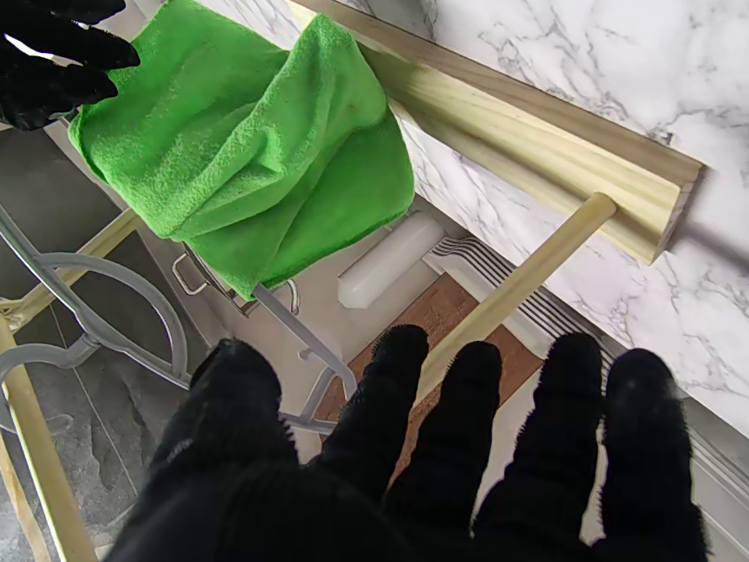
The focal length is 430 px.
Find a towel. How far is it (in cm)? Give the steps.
Position in the image: (243, 140)
Endpoints: (158, 236), (354, 37)
Apparent size = sqrt((354 - 158)**2 + (236 - 37)**2) = 279 px
Physical size ~ 17.1 cm
Distance = focal length * physical size / apparent size = 430 * 17.1 / 279 = 26.4 cm
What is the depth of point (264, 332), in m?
0.560
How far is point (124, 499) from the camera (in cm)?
52.1
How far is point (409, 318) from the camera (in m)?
0.530
